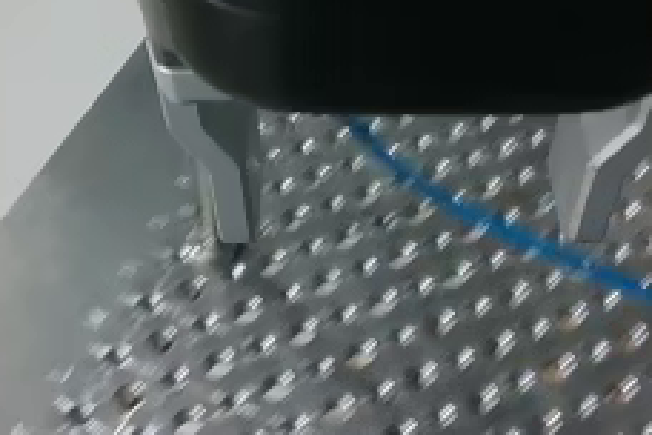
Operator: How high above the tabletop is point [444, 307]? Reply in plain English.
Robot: Relative to the tabletop, the height of point [444, 307] is 0 mm.
